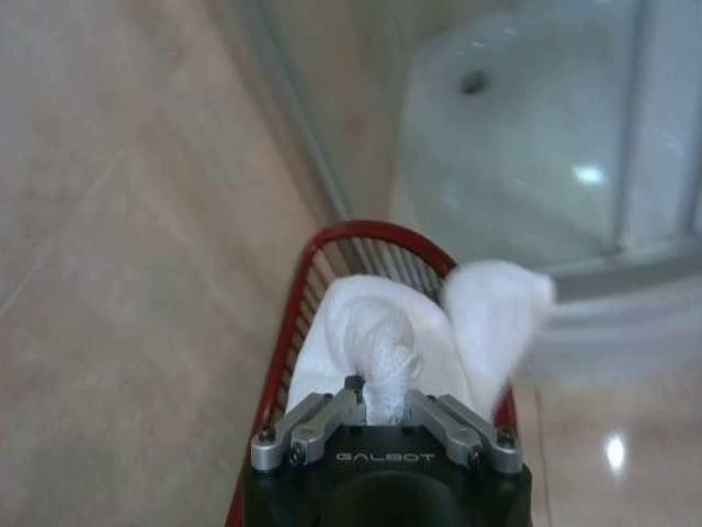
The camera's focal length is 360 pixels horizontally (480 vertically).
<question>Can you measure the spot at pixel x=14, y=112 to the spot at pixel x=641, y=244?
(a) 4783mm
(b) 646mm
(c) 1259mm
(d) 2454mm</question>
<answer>b</answer>
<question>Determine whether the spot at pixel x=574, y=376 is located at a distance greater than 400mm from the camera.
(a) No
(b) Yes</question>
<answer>b</answer>
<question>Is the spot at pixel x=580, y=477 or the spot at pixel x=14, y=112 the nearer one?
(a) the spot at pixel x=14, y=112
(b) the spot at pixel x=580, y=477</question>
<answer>a</answer>
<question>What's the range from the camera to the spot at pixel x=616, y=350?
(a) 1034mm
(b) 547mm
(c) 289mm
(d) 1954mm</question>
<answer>b</answer>
